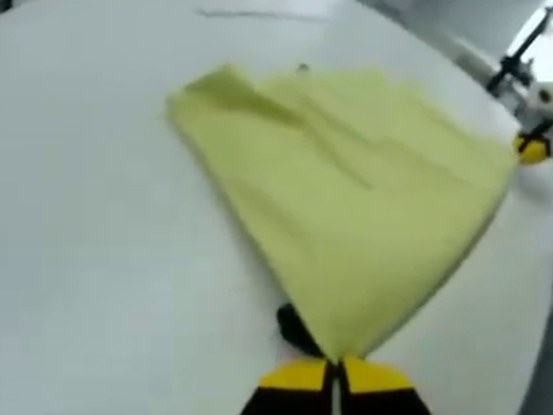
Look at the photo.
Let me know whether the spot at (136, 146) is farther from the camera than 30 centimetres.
No
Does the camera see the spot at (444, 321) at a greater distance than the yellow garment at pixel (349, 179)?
No
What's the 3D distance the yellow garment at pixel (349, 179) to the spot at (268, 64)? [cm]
Roughly 18.0 centimetres
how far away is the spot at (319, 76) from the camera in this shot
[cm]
Roughly 28.6 centimetres
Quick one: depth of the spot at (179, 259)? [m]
Roughly 0.137 metres
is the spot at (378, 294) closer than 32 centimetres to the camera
Yes
